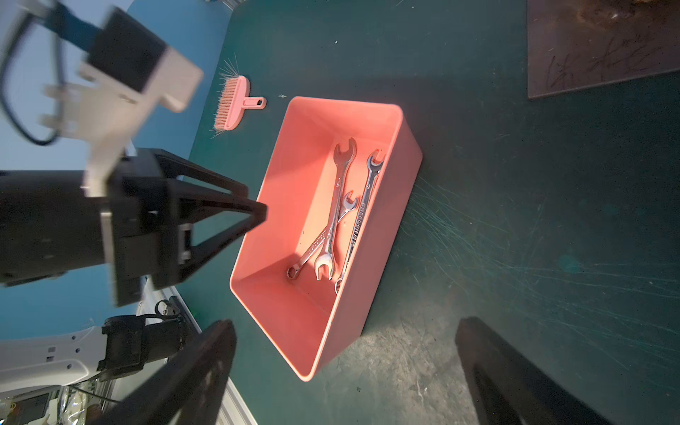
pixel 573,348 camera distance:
17.1 cm
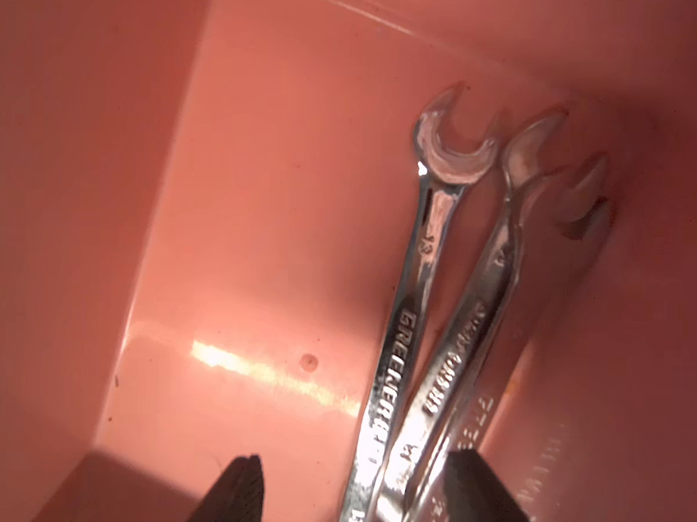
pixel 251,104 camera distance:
12.7 cm
